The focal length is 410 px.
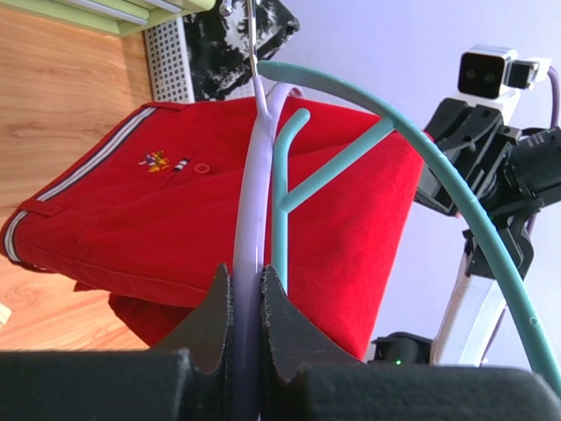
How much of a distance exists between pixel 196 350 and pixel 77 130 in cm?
57.2

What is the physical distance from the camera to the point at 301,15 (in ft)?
3.00

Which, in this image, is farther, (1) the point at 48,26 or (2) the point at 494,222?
(1) the point at 48,26

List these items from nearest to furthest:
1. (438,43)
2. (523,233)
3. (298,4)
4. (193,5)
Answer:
(523,233) < (193,5) < (438,43) < (298,4)

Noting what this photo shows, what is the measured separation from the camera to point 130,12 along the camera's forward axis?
1.864ft

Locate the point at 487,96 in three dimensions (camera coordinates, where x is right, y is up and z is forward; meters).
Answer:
(0.195, 0.108, 0.404)

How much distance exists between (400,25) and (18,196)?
76.3 cm

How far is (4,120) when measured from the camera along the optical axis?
45.9cm

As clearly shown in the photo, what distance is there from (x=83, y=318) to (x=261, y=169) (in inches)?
19.69

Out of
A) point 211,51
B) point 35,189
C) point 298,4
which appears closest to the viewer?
point 35,189

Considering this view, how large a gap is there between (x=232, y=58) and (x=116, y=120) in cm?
24.5

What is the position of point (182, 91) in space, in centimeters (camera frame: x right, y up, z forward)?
(-16.2, 19.4, 66.3)

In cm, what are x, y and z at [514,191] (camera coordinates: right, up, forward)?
(23.8, 2.0, 43.8)

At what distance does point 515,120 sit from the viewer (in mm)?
806

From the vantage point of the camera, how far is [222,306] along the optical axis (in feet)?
0.33

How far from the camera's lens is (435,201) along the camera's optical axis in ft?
1.25

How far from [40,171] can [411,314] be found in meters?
0.79

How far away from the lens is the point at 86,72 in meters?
0.58

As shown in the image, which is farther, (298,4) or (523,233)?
(298,4)

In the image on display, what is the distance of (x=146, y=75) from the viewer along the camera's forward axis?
0.70 meters

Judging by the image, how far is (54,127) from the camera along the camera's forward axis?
1.720 ft

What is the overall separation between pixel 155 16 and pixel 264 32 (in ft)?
0.61
